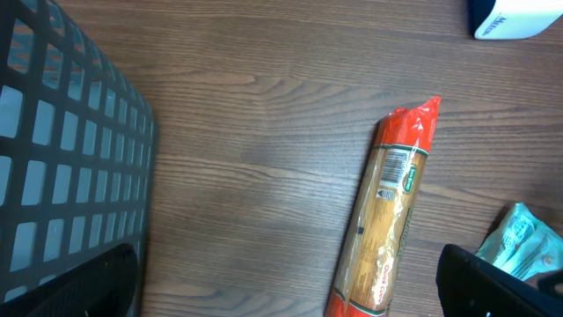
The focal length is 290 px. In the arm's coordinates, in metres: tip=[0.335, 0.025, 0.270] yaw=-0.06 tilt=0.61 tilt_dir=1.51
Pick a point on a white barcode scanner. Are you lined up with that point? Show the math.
White barcode scanner: at (503, 18)
Spot straight below the gripper: (281, 218)
Gap right in the image ≈ 0.276 m
Gap up in the image ≈ 0.248 m
Image right, in the arm's axes = (cos(yaw), sin(yaw)) = (cos(-0.06), sin(-0.06)) = (0.998, -0.060)
Image up, in the arm's axes = (-sin(yaw), cos(yaw)) = (0.060, 0.998)
Move = gap right × image right + gap up × image up = 0.276 × (0.998, -0.060) + 0.248 × (0.060, 0.998) = (0.290, 0.231) m
New position = tip + move = (0.335, 0.025) + (0.290, 0.231) = (0.625, 0.256) m
Length of the move = √(0.290² + 0.231²) = 0.371 m
Lined up (within 0.02 m)? 0.371 ≥ 0.02, so no
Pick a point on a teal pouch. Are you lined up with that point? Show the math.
Teal pouch: at (521, 247)
Spot straight below the gripper: (281, 218)
Gap right in the image ≈ 0.278 m
Gap up in the image ≈ -0.030 m
Image right, in the arm's axes = (cos(yaw), sin(yaw)) = (cos(-0.06), sin(-0.06)) = (0.998, -0.060)
Image up, in the arm's axes = (-sin(yaw), cos(yaw)) = (0.060, 0.998)
Move = gap right × image right + gap up × image up = 0.278 × (0.998, -0.060) + (-0.030) × (0.060, 0.998) = (0.276, -0.047) m
New position = tip + move = (0.335, 0.025) + (0.276, -0.047) = (0.611, -0.022) m
Length of the move = √(0.276² + (-0.047)²) = 0.280 m
Lined up (within 0.02 m)? 0.280 ≥ 0.02, so no
